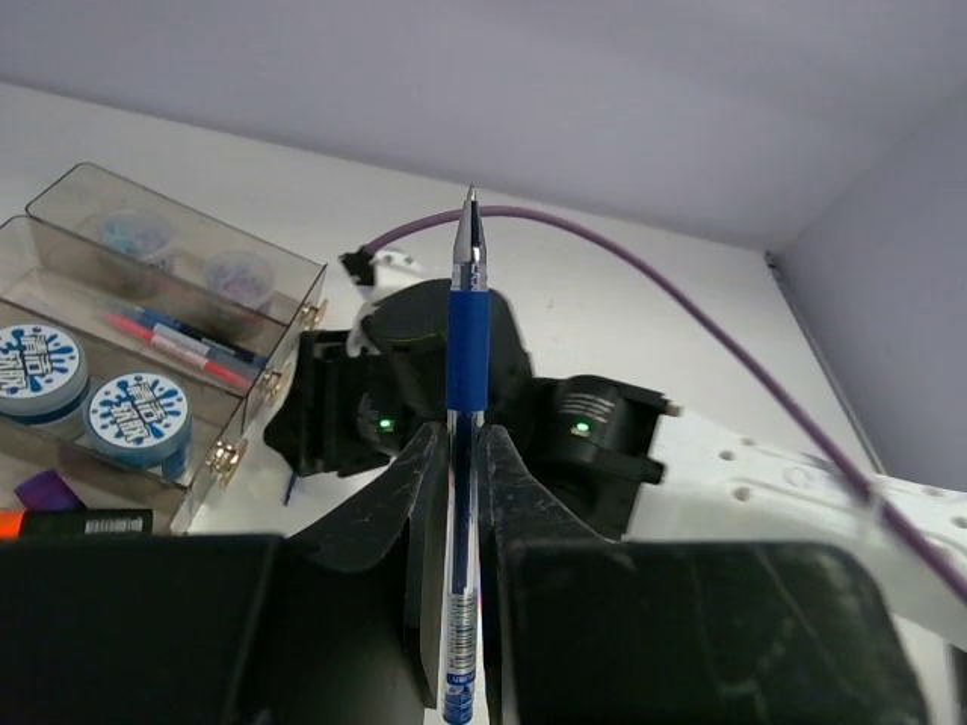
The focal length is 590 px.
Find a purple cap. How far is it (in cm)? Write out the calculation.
Location: (46, 491)
Edge pixels: (50, 470), (50, 509)
Span in the image = 509 - 470 = 39 px
Actual span ≈ 2.6 cm
Depth = focal length × actual span / span in the image = 590 × 2.6 / 39 = 39.3 cm
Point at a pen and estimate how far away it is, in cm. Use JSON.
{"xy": [469, 308], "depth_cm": 14.1}
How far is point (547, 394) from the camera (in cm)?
33.9
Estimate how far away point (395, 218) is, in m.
0.705
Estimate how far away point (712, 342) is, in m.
0.830
